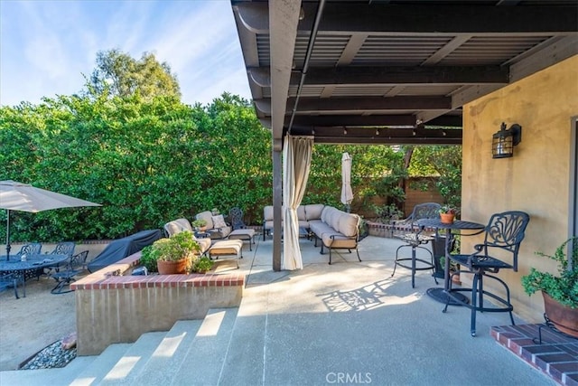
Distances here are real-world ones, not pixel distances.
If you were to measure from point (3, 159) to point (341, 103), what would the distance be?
8494 mm

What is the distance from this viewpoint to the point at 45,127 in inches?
285

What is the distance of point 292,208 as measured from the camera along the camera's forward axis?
4812 mm

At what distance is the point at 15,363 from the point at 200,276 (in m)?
2.42

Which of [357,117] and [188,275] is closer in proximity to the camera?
[188,275]

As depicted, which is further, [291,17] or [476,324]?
[476,324]

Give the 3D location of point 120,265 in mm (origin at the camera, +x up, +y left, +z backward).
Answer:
(-1042, 2428, -4105)

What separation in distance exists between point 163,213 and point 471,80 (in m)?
7.27

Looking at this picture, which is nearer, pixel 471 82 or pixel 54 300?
pixel 471 82

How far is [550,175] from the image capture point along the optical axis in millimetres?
2629

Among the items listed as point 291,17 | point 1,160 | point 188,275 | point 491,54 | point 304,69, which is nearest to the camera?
point 291,17

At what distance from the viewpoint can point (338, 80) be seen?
9.73 feet

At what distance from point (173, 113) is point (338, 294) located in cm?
641

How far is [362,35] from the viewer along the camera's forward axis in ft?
7.40

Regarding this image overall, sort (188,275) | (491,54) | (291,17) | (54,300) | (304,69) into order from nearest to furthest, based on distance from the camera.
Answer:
(291,17) < (304,69) < (491,54) < (188,275) < (54,300)

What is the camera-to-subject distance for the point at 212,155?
771cm

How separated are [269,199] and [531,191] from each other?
6114mm

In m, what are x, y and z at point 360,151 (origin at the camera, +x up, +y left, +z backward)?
(1.24, -2.14, -8.48)

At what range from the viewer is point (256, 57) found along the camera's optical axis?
2.53m

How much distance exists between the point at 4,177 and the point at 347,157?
8.66 m

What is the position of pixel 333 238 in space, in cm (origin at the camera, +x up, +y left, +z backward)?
(-82, -82, -520)

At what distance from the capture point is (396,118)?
5.21 m

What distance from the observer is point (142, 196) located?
753 cm
